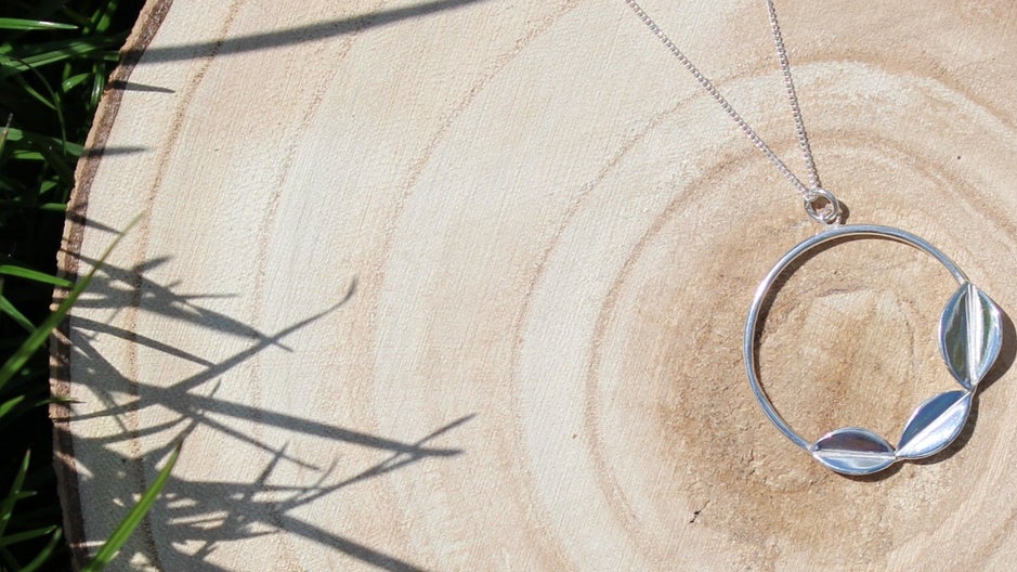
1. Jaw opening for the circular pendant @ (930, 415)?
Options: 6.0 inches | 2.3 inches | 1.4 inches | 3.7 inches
1.4 inches
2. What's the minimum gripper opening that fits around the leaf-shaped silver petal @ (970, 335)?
0.3 inches.
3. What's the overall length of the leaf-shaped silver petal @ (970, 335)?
0.6 inches.
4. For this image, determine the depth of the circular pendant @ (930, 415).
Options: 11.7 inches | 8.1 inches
11.7 inches
